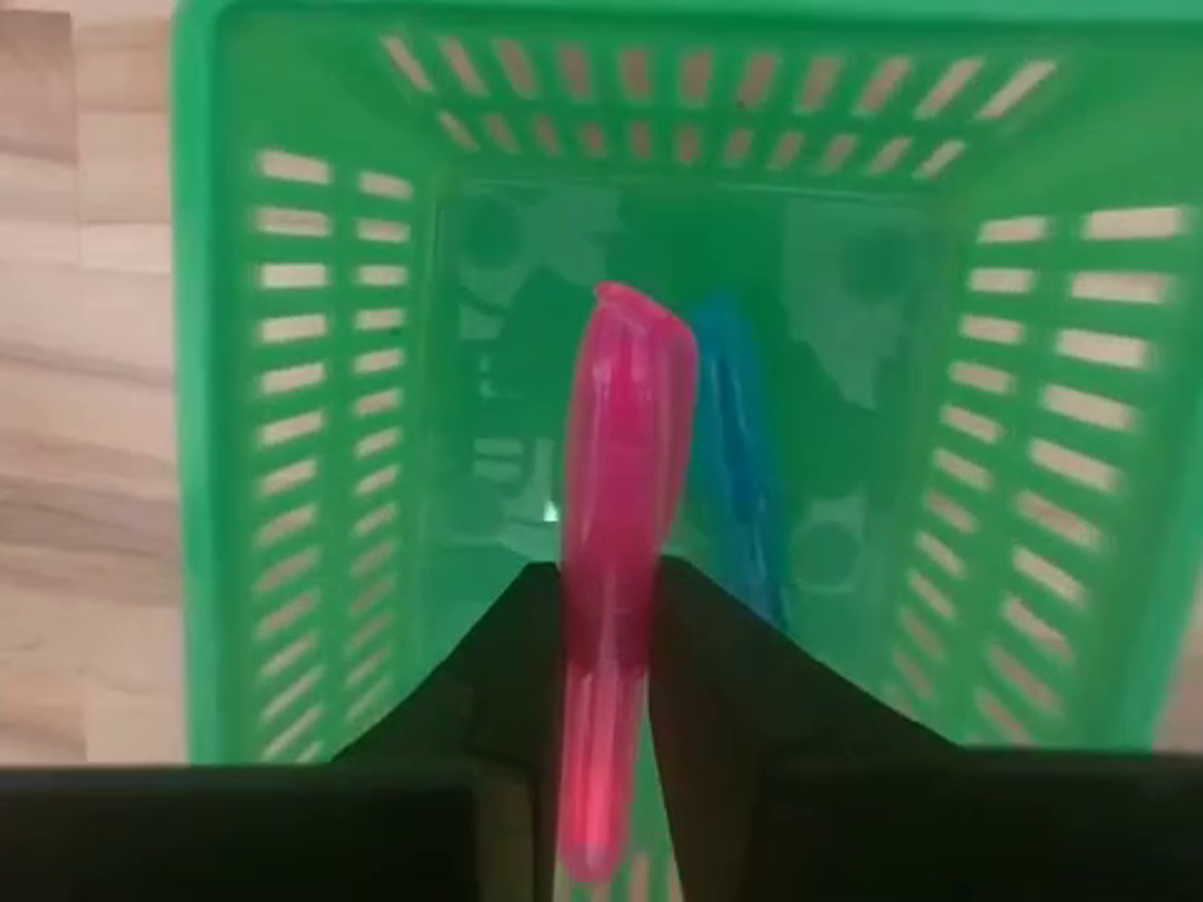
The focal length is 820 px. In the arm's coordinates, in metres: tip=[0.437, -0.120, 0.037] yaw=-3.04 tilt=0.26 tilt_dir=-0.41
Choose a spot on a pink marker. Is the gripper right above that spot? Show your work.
Pink marker: at (622, 502)
Where the gripper would land: (603, 595)
Offset right in the picture ≈ 0.003 m
Offset up in the picture ≈ 0.015 m
Picture right, in the arm's axes = (cos(yaw), sin(yaw)) = (cos(-3.04), sin(-3.04)) = (-0.995, -0.101)
Picture up, in the arm's axes = (-sin(yaw), cos(yaw)) = (0.101, -0.995)
Move = offset right × picture right + offset up × picture up = 0.003 × (-0.995, -0.101) + 0.015 × (0.101, -0.995) = (-0.001, -0.015) m
Target = tip + move = (0.437, -0.120) + (-0.001, -0.015) = (0.436, -0.135) m
Length of the move = √((-0.001)² + (-0.015)²) = 0.015 m
Lined up (within 0.02 m)? 0.015 < 0.02, so yes
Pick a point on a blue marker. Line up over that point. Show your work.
Blue marker: at (738, 429)
Where the gripper would land: (603, 595)
Offset right in the picture ≈ 0.018 m
Offset up in the picture ≈ 0.015 m
Picture right, in the arm's axes = (cos(yaw), sin(yaw)) = (cos(-3.04), sin(-3.04)) = (-0.995, -0.101)
Picture up, in the arm's axes = (-sin(yaw), cos(yaw)) = (0.101, -0.995)
Move = offset right × picture right + offset up × picture up = 0.018 × (-0.995, -0.101) + 0.015 × (0.101, -0.995) = (-0.016, -0.017) m
Target = tip + move = (0.437, -0.120) + (-0.016, -0.017) = (0.421, -0.137) m
Length of the move = √((-0.016)² + (-0.017)²) = 0.023 m
Lined up before the move (within 0.02 m)? 0.023 ≥ 0.02, so no
